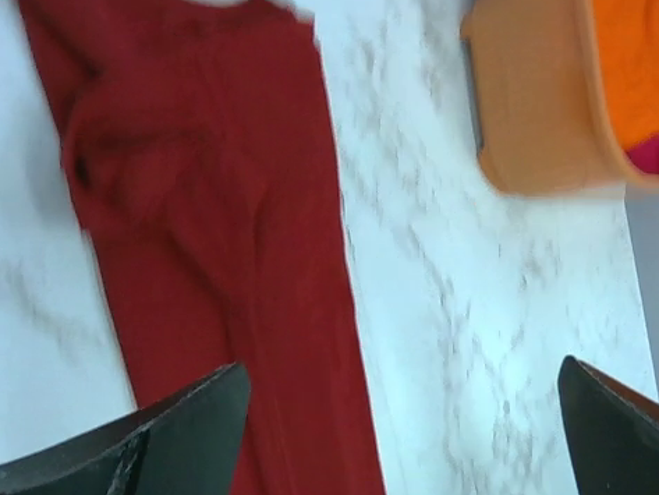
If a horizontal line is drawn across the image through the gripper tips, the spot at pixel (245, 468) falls below it.
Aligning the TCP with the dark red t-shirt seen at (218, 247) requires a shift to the left.
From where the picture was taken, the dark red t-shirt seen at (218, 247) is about 38.6 cm away.
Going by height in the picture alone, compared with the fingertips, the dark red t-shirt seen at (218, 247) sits higher.
